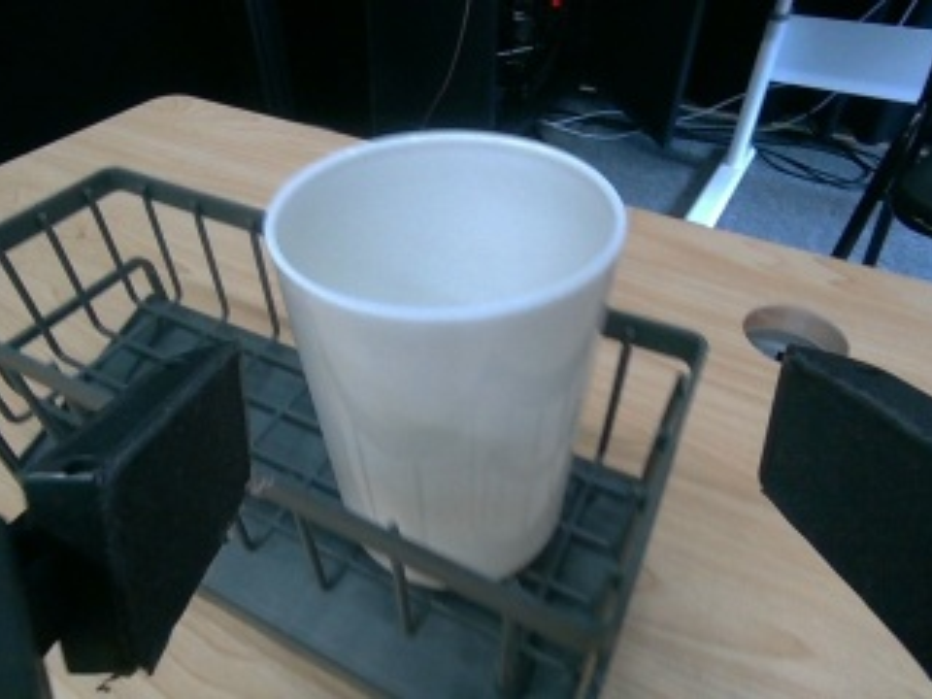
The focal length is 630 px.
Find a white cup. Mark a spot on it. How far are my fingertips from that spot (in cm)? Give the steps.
Where the fingertips would meet: at (491, 397), depth ~ 11.2 cm
White cup: at (452, 336), depth ~ 10.5 cm
Forward = object depth - fingertip depth = 10.5 - 11.2 = -0.7 cm
Right of the fingertips ~ -0.7 cm
Down from the fingertips ~ -1.1 cm
Distance = sqrt(forward**2 + right**2 + down**2) = sqrt((-0.7)**2 + (-0.7)**2 + (-1.1)**2) = 1.5 cm
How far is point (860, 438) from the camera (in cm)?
7.4
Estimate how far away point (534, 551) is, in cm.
16.9
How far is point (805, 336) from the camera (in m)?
0.34
